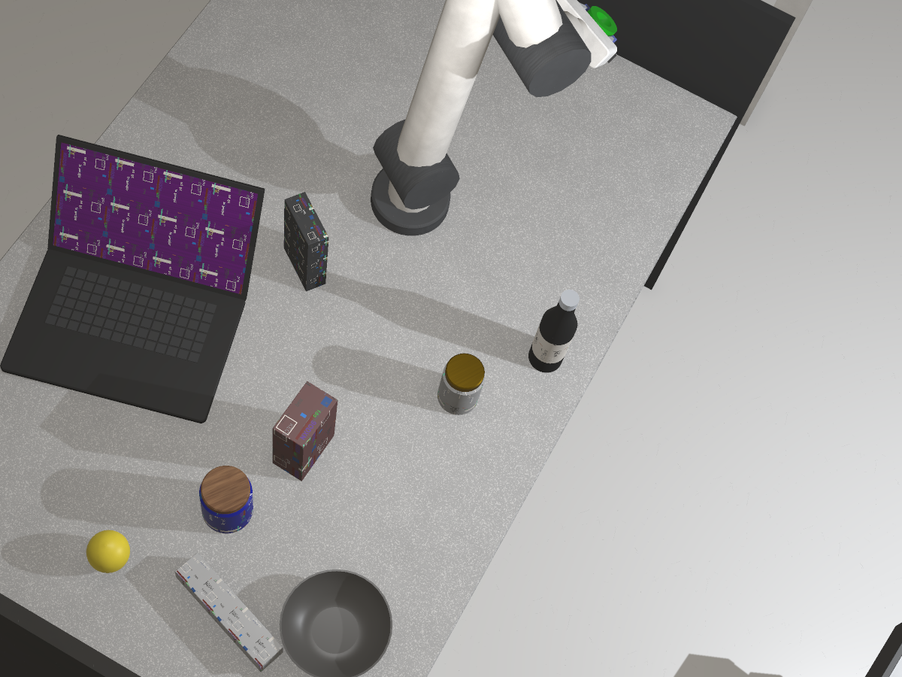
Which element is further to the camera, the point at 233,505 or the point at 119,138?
the point at 119,138

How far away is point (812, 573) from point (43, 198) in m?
1.939

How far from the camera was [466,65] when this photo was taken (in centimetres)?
217.7

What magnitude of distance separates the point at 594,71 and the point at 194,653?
131.9 cm

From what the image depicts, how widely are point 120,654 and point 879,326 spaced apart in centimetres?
203.3

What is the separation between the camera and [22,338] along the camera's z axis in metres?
2.384

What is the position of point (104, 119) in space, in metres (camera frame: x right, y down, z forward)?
(-0.830, -0.523, 3.436)

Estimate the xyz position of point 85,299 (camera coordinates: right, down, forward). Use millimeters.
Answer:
(-618, -67, 2425)

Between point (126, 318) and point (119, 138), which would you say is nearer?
point (126, 318)

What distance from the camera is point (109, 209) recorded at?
2.401 metres

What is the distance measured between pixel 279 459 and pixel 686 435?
1242mm

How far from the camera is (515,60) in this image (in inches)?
84.24

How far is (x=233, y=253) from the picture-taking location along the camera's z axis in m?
2.413

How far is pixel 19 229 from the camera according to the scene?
329.1 centimetres

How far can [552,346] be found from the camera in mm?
2380

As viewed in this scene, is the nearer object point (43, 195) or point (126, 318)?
point (126, 318)

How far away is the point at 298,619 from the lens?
7.344ft
